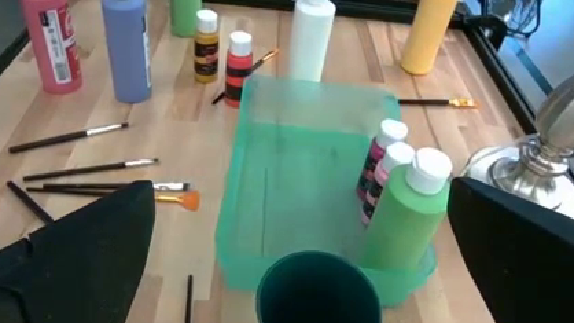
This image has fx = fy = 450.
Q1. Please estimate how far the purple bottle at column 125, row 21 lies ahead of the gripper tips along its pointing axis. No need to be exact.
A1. About 16 in, forward only.

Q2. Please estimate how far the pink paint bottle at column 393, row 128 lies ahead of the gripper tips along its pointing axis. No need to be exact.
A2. About 12 in, forward only.

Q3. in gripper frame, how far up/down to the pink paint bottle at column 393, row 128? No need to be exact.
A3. The gripper should go 4 in down.

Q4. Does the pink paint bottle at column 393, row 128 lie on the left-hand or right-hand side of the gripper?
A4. For the pink paint bottle at column 393, row 128, it's right.

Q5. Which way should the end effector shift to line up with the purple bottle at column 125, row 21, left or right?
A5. The purple bottle at column 125, row 21? left.

